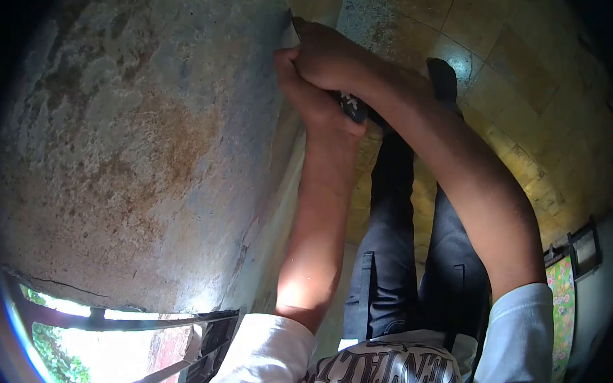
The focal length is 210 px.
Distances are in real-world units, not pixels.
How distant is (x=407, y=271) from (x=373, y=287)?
0.103 meters

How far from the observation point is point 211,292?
0.279m

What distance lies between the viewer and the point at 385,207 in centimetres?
53.9

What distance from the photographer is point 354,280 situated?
1.551ft

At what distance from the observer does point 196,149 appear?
0.159m

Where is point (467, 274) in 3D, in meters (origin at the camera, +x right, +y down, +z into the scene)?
(0.318, 0.164, 0.293)

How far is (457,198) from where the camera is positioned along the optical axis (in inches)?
5.69

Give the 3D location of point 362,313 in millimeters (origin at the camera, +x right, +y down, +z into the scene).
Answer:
(124, 274, 396)

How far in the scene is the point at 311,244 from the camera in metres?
0.233

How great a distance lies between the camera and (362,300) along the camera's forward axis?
412 mm

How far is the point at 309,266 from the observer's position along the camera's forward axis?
24.1 cm

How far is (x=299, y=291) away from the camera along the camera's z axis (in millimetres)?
249

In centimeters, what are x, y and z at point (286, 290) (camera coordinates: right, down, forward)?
(-2.8, 13.4, 26.0)

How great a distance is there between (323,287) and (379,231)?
0.996 feet

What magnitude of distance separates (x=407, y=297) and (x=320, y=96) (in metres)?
0.460
